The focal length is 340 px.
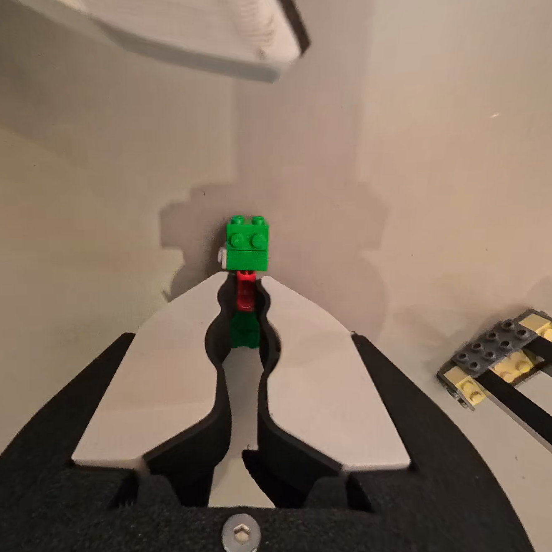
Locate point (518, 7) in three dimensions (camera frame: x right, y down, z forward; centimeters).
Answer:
(8.5, -9.5, 13.8)

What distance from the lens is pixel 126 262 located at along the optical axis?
0.15m

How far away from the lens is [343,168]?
0.479 ft

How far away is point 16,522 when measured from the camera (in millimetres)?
47

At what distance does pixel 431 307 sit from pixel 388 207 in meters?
0.05

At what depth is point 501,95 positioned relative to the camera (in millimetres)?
145

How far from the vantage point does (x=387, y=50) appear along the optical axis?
0.14 m

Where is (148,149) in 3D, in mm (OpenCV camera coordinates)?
(-52, -50, 136)

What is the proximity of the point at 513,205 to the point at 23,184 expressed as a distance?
0.680 feet

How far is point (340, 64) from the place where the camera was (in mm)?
137

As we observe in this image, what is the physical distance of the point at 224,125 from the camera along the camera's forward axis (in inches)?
5.41

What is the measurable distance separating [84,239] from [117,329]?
4.4cm

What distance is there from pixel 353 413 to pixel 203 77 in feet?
0.42

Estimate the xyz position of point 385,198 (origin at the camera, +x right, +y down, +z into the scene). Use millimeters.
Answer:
(45, -32, 151)

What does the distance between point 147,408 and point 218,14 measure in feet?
0.22

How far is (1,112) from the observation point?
0.13 m

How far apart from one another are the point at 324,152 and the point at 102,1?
11.7 centimetres

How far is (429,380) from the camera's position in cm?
17.6
